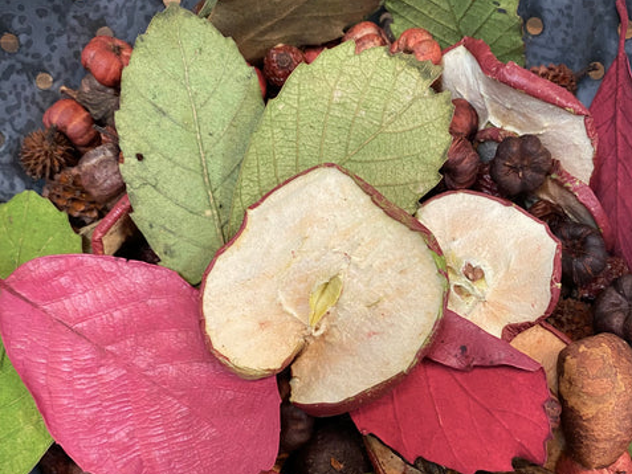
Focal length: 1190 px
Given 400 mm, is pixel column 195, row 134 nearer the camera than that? yes
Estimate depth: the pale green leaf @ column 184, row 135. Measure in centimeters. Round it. Depth: 31 cm.
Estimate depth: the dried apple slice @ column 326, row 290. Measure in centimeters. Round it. Roughly 28 cm from the viewpoint.
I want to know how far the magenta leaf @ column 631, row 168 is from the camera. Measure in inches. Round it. Estimated at 13 in.
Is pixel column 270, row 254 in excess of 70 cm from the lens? no
